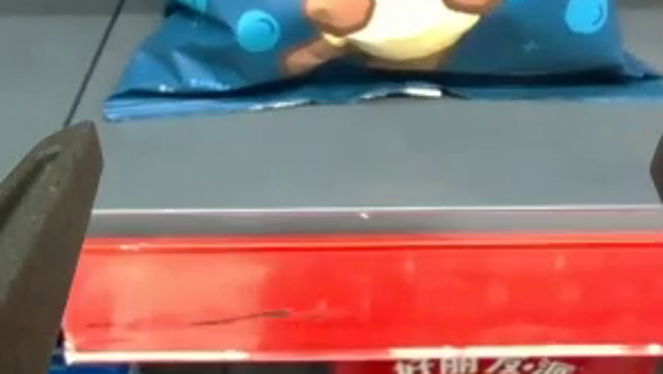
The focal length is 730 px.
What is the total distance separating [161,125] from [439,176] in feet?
0.339

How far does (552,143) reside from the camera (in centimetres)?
25.5

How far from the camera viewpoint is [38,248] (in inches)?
3.81

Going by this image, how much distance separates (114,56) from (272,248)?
13.1cm

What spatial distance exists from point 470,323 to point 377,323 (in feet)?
0.096

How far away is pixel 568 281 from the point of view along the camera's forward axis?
223mm

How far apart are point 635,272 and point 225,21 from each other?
153mm

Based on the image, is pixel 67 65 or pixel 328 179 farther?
pixel 67 65

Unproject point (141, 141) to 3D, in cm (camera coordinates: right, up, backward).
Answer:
(-6.8, 1.6, -25.9)

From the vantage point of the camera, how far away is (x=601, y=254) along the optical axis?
0.220 meters

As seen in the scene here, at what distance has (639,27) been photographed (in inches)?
12.71

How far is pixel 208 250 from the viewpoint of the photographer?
224 mm

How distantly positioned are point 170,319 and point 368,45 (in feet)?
0.367

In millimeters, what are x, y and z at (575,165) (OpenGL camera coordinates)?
(83, 7, -245)

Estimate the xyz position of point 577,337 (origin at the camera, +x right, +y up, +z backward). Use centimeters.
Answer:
(7.8, -4.7, -23.0)

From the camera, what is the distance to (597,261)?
221 millimetres

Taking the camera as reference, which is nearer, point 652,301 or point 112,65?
point 652,301

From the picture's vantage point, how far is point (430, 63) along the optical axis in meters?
0.263

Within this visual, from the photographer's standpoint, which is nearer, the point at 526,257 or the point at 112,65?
the point at 526,257

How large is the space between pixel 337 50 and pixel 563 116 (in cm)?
8.9

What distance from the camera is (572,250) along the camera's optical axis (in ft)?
0.723
